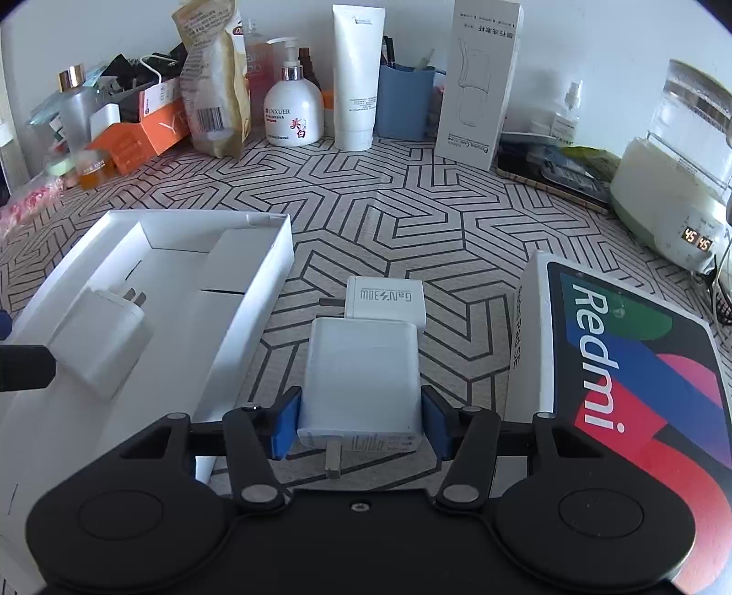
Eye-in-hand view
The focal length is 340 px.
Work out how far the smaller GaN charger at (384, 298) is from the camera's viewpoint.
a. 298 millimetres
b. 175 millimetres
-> b.
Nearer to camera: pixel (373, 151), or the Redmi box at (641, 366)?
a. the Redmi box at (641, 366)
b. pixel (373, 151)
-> a.
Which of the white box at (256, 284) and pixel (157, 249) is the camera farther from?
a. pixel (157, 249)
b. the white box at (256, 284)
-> a.
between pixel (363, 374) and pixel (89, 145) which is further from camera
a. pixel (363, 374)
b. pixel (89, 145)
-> b.
